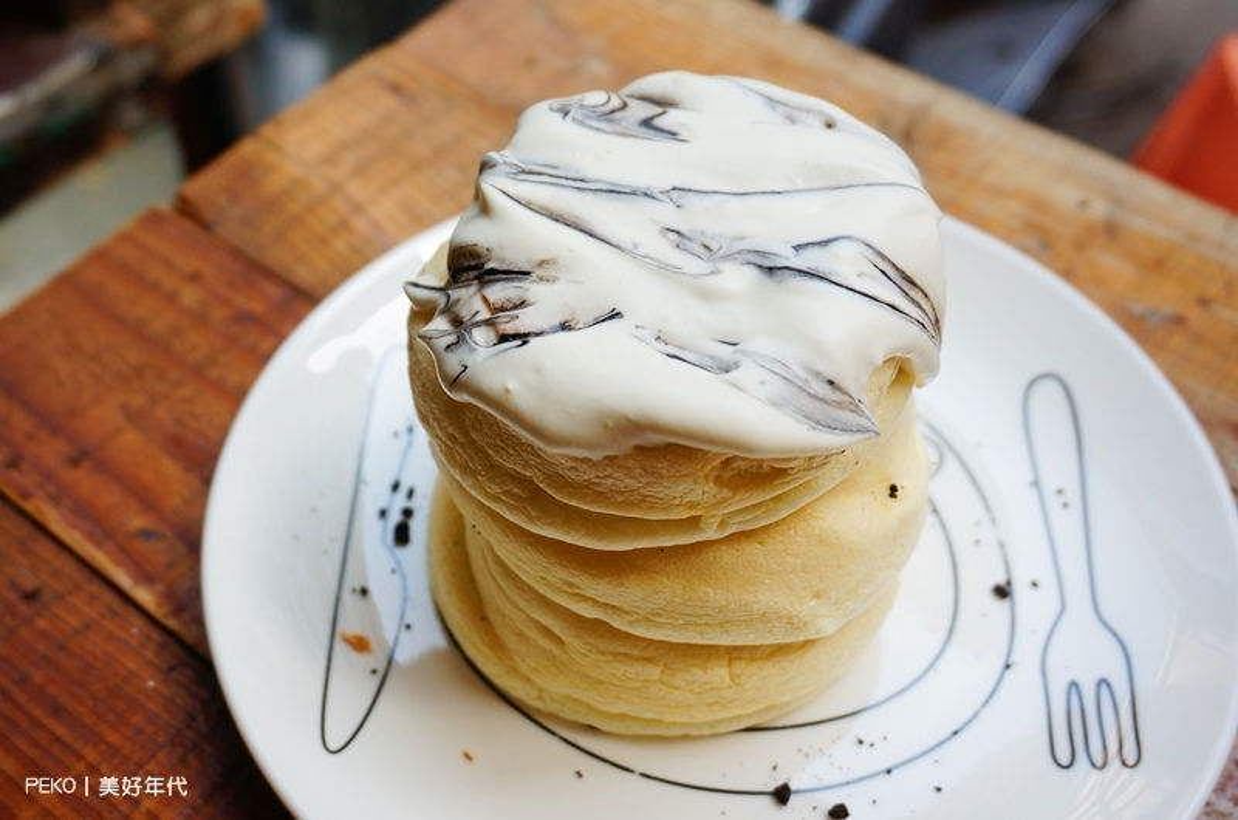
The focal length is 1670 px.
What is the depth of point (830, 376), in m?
0.306
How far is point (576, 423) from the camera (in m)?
0.300
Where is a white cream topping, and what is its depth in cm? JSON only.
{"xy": [689, 273], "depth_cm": 31.4}
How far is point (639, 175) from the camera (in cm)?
33.3
